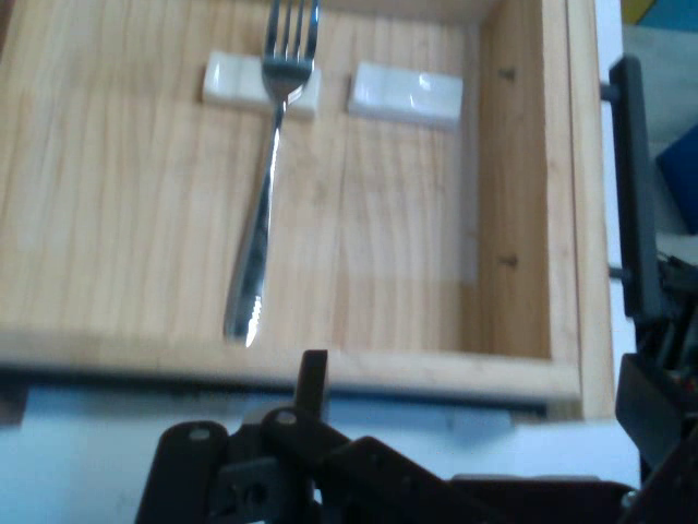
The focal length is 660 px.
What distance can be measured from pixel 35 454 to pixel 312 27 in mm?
312

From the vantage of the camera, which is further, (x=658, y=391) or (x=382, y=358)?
(x=382, y=358)

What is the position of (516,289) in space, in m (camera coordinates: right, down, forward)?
(0.095, 0.016, 0.376)

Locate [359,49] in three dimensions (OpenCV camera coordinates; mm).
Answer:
(7, -148, 462)

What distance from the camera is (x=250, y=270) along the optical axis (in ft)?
1.337

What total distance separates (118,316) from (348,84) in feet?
0.703

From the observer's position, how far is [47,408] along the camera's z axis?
39.3 centimetres

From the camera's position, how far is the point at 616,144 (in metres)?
0.430

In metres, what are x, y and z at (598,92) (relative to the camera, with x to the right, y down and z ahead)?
(0.138, -0.094, 0.370)

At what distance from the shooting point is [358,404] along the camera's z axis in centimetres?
40.6

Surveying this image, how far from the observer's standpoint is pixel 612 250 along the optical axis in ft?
1.368

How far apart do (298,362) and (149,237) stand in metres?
0.156

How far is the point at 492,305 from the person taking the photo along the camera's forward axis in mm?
406

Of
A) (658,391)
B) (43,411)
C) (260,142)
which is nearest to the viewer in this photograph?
(658,391)

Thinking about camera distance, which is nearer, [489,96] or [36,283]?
[36,283]

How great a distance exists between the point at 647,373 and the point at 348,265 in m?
0.272

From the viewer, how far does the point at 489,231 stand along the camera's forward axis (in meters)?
0.424

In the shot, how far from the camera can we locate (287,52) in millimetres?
430

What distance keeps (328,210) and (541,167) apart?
0.136 meters

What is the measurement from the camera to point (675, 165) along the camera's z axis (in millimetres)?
1130

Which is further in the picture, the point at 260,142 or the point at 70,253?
the point at 260,142

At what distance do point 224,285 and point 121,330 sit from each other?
0.065 m

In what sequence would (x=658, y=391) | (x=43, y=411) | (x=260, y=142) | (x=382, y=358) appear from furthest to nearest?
(x=260, y=142)
(x=43, y=411)
(x=382, y=358)
(x=658, y=391)
